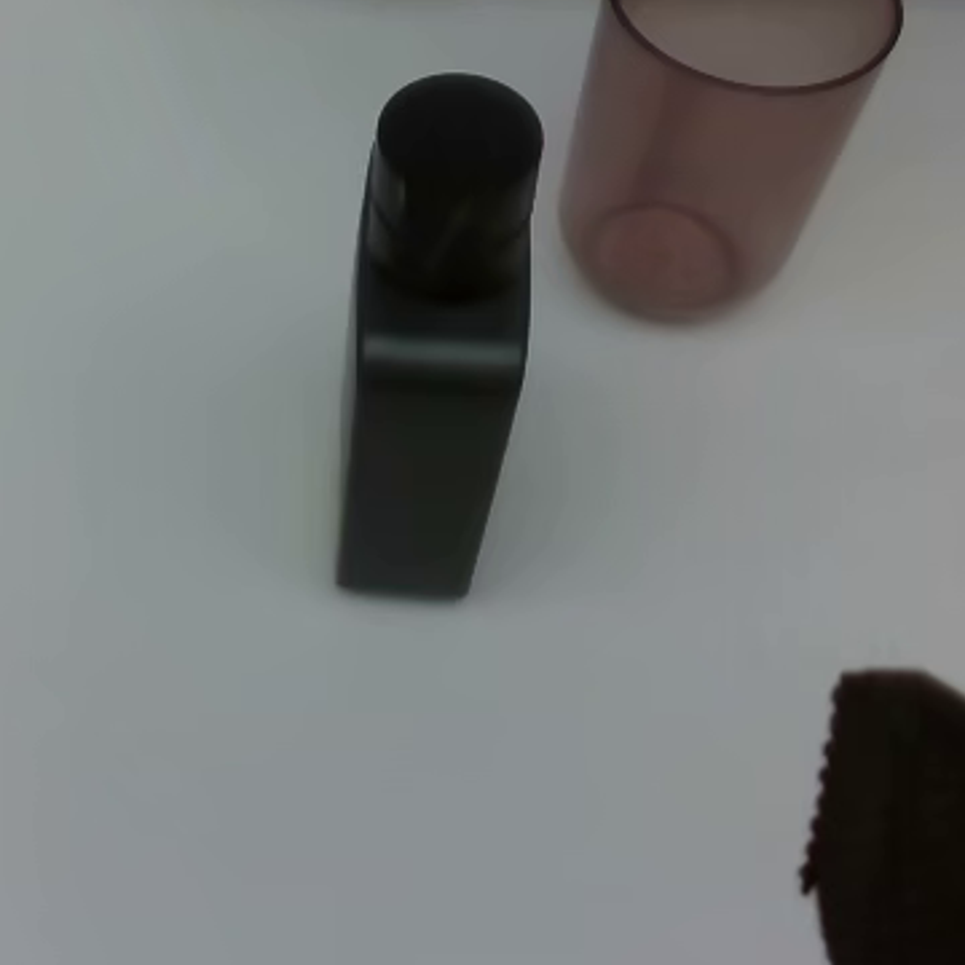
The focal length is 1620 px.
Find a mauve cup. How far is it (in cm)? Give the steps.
Position in the image: (722, 113)
Endpoints: (594, 50), (829, 168)
Size in pixels = sqrt((829 - 594)**2 + (168 - 50)**2) = 263 px
Physical size ~ 6.1 cm
Depth = focal length * physical size / size in pixels = 1620 * 6.1 / 263 = 37.6 cm
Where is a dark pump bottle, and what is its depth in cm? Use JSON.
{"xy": [432, 355], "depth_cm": 31.3}
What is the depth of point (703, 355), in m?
0.43
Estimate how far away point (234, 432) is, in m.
0.41
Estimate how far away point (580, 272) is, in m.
0.44
